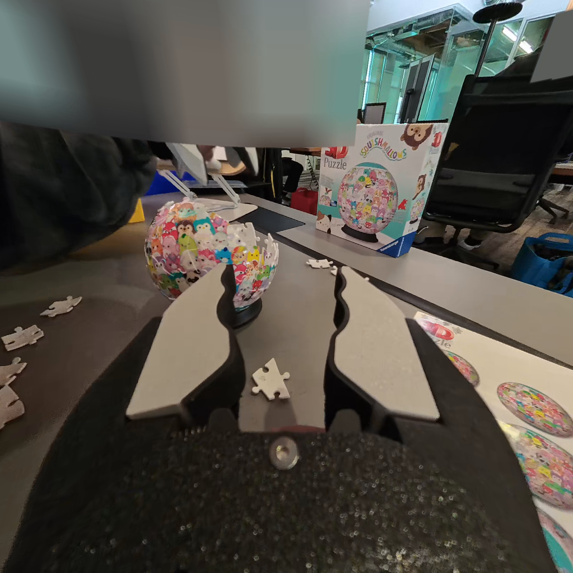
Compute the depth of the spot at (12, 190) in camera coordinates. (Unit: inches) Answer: 10.1 inches
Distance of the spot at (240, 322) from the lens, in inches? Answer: 10.1 inches
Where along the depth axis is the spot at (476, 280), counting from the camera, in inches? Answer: 13.8 inches
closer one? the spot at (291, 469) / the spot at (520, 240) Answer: the spot at (291, 469)
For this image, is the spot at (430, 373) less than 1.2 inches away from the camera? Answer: no
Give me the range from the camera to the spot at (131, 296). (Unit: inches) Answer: 12.1 inches
